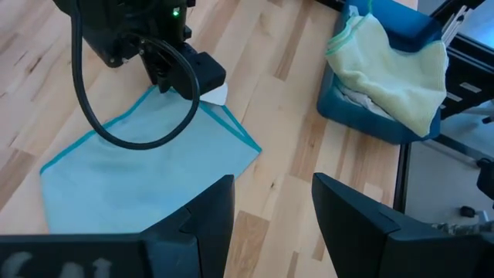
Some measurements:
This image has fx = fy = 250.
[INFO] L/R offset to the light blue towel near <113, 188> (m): left by 0.186
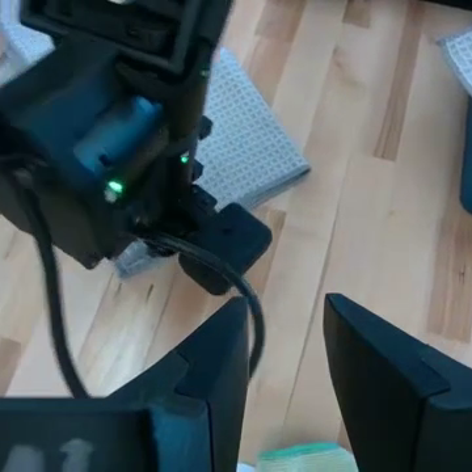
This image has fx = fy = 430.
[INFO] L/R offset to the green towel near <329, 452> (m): right by 0.050
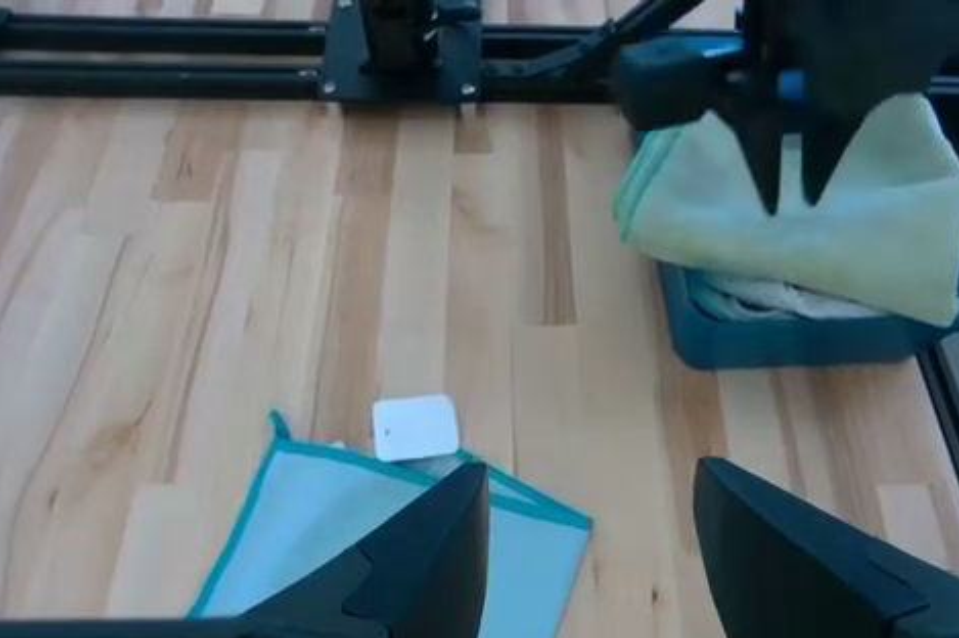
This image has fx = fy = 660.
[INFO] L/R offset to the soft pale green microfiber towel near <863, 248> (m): right by 0.180
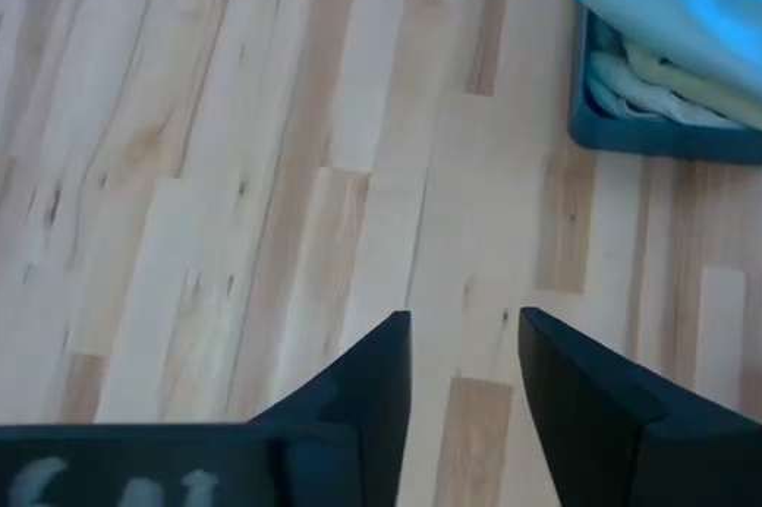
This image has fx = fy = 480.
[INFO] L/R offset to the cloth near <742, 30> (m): right by 0.183
